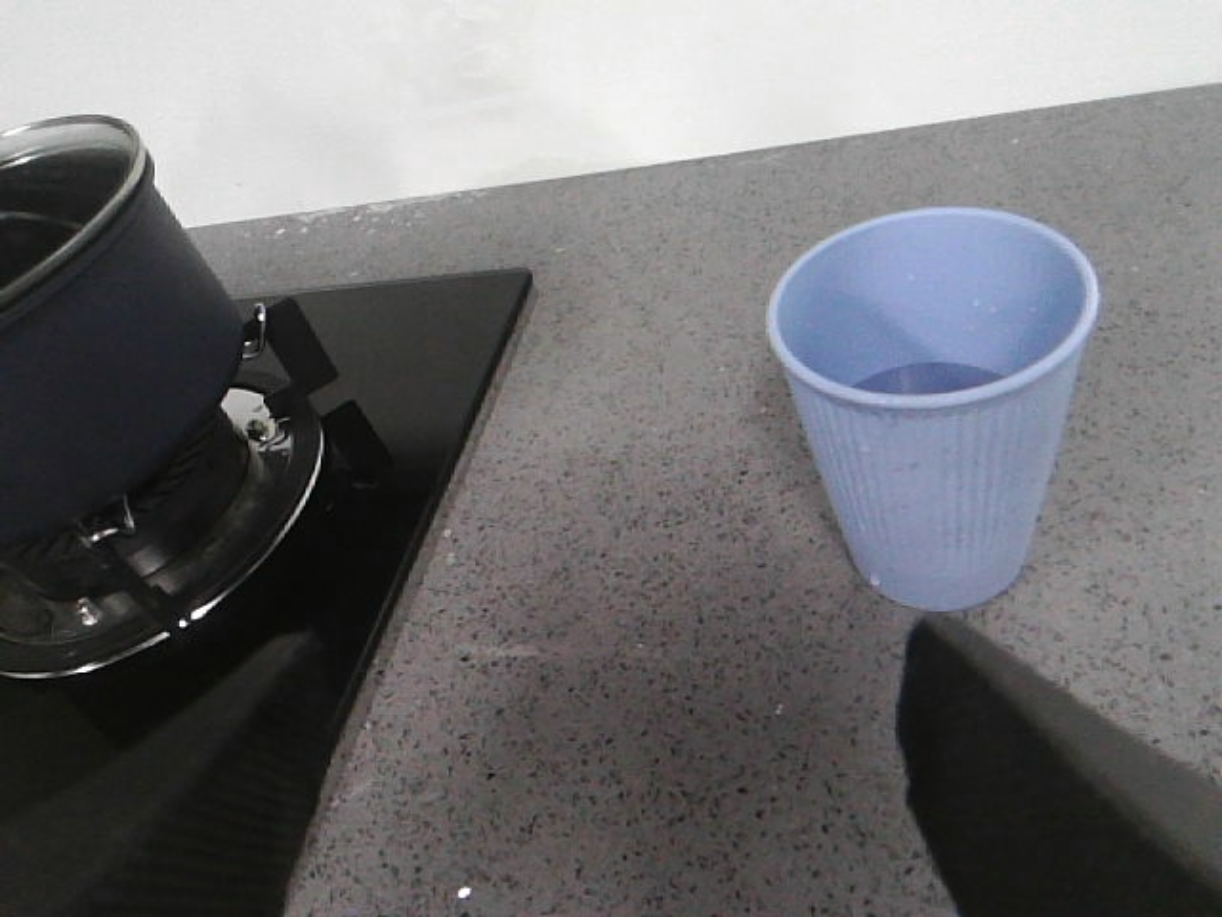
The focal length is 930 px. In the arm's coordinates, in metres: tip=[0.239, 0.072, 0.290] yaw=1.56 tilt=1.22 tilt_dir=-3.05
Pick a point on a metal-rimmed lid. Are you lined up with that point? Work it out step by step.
Metal-rimmed lid: pixel (69, 170)
Going straight down, the gripper lands: below the image
Gap right in the image ≈ -0.216 m
Gap up in the image ≈ 0.281 m
Image right, in the arm's axes = (cos(yaw), sin(yaw)) = (cos(1.56), sin(1.56)) = (0.011, 1.000)
Image up, in the arm's axes = (-sin(yaw), cos(yaw)) = (-1.000, 0.011)
Move = gap right × image right + gap up × image up = -0.216 × (0.011, 1.000) + 0.281 × (-1.000, 0.011) = (-0.283, -0.213) m
New position = tip + move = (0.239, 0.072) + (-0.283, -0.213) = (-0.044, -0.141) m
Distance to move = √((-0.283)² + (-0.213)²) = 0.354 m
Lined up (within 0.02 m)? 0.354 ≥ 0.02, so no
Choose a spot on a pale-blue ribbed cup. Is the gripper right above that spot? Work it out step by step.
Pale-blue ribbed cup: pixel (961, 310)
Going straight down, the gripper lands: below the image
Gap right in the image ≈ 0.085 m
Gap up in the image ≈ 0.169 m
Image right, in the arm's axes = (cos(yaw), sin(yaw)) = (cos(1.56), sin(1.56)) = (0.011, 1.000)
Image up, in the arm's axes = (-sin(yaw), cos(yaw)) = (-1.000, 0.011)
Move = gap right × image right + gap up × image up = 0.085 × (0.011, 1.000) + 0.169 × (-1.000, 0.011) = (-0.168, 0.087) m
New position = tip + move = (0.239, 0.072) + (-0.168, 0.087) = (0.071, 0.159) m
Distance to move = √((-0.168)² + 0.087²) = 0.189 m
Lined up (within 0.02 m)? 0.189 ≥ 0.02, so no
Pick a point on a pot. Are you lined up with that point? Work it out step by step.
Pot: pixel (121, 329)
Going straight down, the gripper lands: below the image
Gap right in the image ≈ -0.183 m
Gap up in the image ≈ 0.203 m
Image right, in the arm's axes = (cos(yaw), sin(yaw)) = (cos(1.56), sin(1.56)) = (0.011, 1.000)
Image up, in the arm's axes = (-sin(yaw), cos(yaw)) = (-1.000, 0.011)
Move = gap right × image right + gap up × image up = -0.183 × (0.011, 1.000) + 0.203 × (-1.000, 0.011) = (-0.205, -0.181) m
New position = tip + move = (0.239, 0.072) + (-0.205, -0.181) = (0.034, -0.109) m
Distance to move = √((-0.205)² + (-0.181)²) = 0.273 m
Lined up (within 0.02 m)? 0.273 ≥ 0.02, so no
